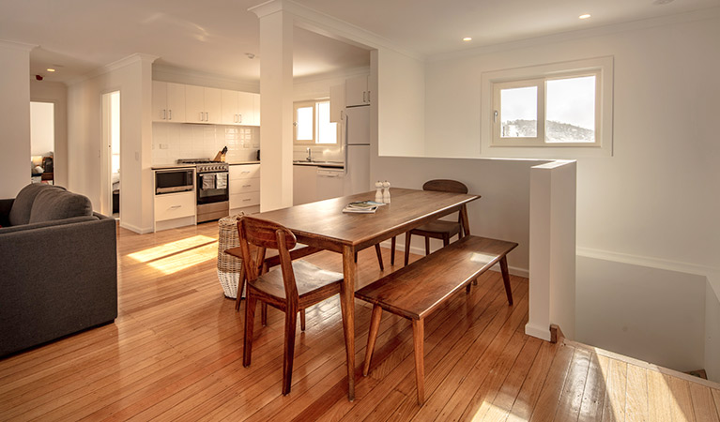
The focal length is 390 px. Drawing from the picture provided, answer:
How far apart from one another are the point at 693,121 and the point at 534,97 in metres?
1.56

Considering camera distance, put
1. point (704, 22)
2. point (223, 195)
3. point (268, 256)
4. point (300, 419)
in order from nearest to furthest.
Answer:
point (300, 419)
point (268, 256)
point (704, 22)
point (223, 195)

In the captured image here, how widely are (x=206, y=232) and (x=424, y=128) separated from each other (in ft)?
11.4

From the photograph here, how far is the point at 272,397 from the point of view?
189 centimetres

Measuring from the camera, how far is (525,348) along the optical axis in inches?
93.4

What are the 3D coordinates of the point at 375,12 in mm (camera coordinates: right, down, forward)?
(151, -1881, 3740)

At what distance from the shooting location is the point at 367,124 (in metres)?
5.01

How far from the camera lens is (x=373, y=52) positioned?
4.62 meters

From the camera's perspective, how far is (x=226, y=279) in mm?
3084

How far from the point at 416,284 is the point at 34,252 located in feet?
7.20

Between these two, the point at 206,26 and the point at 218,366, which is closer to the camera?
the point at 218,366

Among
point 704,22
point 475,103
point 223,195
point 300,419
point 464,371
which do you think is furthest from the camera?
point 223,195

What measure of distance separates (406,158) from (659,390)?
3006 millimetres

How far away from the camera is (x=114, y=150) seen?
7.23 metres

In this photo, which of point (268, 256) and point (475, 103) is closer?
point (268, 256)

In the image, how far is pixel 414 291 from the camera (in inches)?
81.6

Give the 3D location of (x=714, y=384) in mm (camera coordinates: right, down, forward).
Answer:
(1795, 881, 1997)

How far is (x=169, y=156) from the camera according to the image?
642 cm

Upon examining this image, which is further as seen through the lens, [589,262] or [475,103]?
[475,103]

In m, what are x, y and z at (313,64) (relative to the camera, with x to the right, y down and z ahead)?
(-0.71, -2.21, 5.95)

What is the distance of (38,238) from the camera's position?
2.30m

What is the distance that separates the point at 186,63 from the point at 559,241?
5568mm

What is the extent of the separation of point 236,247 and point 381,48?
296 cm
